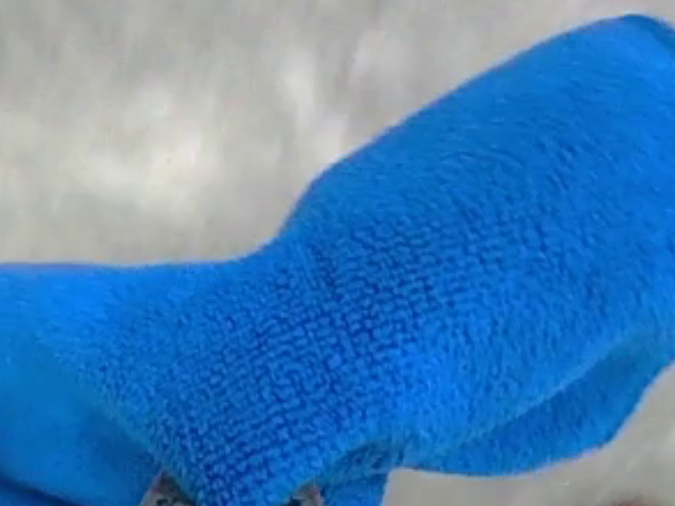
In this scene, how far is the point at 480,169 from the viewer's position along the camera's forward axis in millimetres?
141

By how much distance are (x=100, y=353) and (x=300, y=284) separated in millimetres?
28

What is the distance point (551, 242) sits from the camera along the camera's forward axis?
0.446 ft

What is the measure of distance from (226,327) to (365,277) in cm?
1.9

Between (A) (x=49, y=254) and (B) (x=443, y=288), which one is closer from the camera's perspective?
(B) (x=443, y=288)

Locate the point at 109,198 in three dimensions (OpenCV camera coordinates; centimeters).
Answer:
(-7.8, -1.8, 34.1)

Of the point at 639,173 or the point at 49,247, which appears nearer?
the point at 639,173

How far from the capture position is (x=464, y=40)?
396 mm

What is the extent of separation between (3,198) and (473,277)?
0.24m

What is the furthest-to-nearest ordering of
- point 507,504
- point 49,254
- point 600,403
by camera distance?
point 507,504, point 49,254, point 600,403

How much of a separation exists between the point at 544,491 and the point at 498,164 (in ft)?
0.87

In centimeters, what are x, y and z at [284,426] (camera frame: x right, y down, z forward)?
(-0.7, 2.1, 12.1)

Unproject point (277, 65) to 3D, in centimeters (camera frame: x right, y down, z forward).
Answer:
(-2.2, -6.7, 36.9)

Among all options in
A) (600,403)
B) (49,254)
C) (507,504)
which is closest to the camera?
(600,403)

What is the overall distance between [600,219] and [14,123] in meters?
0.25

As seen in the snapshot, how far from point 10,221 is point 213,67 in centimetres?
9.1

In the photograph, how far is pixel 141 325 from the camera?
0.428 feet

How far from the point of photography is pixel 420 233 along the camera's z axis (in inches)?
5.31

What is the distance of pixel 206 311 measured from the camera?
0.427 feet

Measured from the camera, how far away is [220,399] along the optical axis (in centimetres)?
12.2

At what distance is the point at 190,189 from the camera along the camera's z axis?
1.151 feet

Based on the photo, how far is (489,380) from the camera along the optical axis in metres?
0.13
